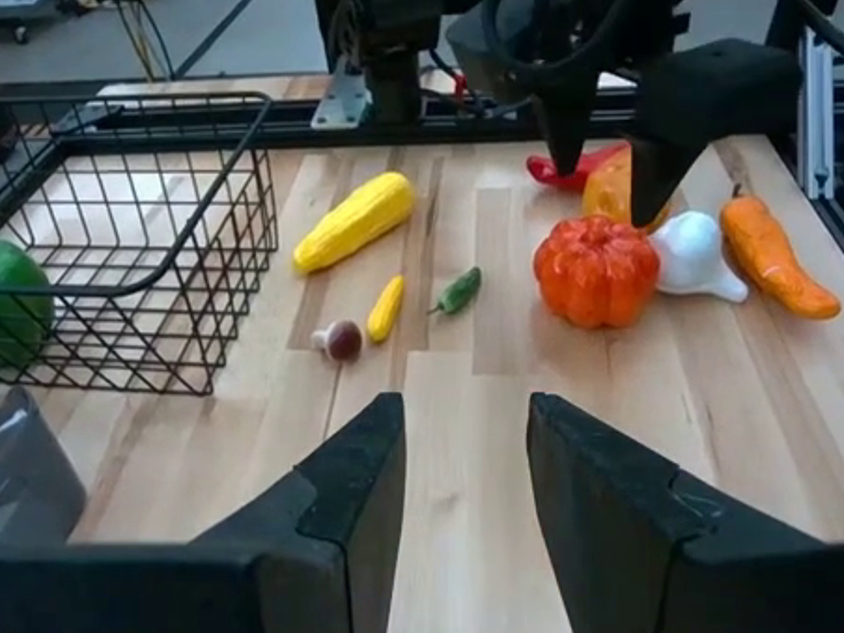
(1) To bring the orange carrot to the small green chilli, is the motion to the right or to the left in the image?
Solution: left
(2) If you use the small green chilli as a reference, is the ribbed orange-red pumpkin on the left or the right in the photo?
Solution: right
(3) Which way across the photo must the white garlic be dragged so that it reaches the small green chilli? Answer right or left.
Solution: left
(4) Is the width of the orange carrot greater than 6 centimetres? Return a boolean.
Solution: False
